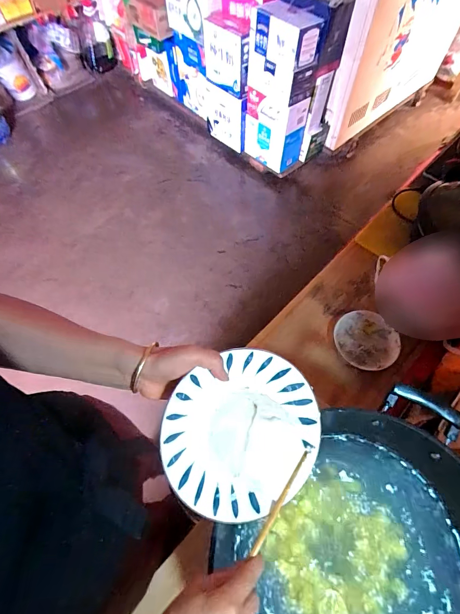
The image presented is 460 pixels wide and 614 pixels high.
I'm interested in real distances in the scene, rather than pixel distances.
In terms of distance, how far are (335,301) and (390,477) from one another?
2.075 feet

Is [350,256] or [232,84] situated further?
[232,84]

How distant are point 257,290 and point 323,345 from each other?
80.8 cm

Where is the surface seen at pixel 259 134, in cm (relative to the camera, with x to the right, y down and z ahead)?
(18.1, -104.2, 194.7)

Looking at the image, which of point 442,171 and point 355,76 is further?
point 355,76

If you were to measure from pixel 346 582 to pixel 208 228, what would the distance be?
1824 millimetres

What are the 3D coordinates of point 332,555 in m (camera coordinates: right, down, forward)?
(0.145, 0.350, 0.455)

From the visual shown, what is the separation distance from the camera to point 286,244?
5.982 feet

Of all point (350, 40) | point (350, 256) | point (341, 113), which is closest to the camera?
point (350, 256)

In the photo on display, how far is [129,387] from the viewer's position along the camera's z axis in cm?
37.7

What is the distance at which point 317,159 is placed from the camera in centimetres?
221.6

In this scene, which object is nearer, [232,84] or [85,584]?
[85,584]

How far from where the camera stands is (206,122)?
2341 mm

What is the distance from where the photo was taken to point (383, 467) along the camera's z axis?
50.3 cm

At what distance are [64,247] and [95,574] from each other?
77.36 inches

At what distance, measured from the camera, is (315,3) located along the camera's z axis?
1518 millimetres

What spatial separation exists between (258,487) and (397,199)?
47.09 inches

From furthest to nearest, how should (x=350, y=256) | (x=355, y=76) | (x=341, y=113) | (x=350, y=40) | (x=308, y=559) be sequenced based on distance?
(x=341, y=113) > (x=355, y=76) > (x=350, y=40) > (x=350, y=256) > (x=308, y=559)

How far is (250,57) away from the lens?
5.333ft

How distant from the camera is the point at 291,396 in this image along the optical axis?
1.384 ft

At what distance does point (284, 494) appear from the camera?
1.259 ft

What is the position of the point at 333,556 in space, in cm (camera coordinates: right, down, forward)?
(14.6, 35.1, 45.4)

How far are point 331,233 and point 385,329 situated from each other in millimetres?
1104
